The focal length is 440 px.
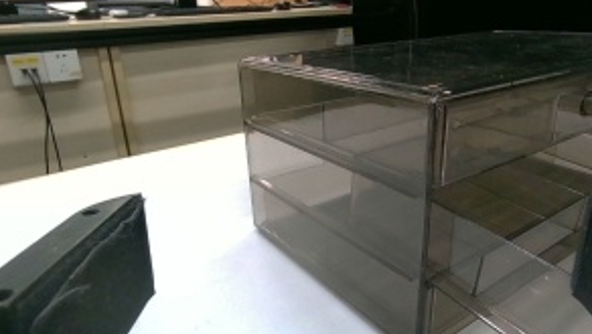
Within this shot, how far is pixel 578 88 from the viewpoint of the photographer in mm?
181

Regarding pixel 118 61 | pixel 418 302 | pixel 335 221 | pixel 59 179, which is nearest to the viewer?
pixel 418 302

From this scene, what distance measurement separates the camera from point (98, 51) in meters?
1.122

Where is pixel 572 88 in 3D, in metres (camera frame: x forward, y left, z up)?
(0.178, -0.116, 0.033)

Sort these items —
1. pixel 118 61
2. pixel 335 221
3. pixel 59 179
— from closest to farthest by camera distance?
pixel 335 221 < pixel 59 179 < pixel 118 61

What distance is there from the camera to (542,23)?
0.896 metres

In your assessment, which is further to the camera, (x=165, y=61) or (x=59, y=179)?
(x=165, y=61)

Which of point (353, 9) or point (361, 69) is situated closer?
point (361, 69)

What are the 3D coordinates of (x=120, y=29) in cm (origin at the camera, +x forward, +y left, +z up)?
(113.0, 43.7, 34.4)

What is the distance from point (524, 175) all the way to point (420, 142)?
0.214ft

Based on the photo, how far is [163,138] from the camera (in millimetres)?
1268

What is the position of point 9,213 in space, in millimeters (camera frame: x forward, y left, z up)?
(322, 205, -34)

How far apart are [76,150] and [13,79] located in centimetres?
21.4

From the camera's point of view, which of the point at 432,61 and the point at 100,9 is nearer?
the point at 432,61

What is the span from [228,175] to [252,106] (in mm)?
137

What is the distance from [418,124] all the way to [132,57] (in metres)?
1.163

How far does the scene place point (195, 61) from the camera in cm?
125.1

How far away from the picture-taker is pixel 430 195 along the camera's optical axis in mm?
148

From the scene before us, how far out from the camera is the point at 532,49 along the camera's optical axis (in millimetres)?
229

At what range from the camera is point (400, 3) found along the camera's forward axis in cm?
124.2

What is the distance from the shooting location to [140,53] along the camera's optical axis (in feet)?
3.870

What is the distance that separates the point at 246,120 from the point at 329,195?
0.078m

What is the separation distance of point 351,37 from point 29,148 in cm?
98.9
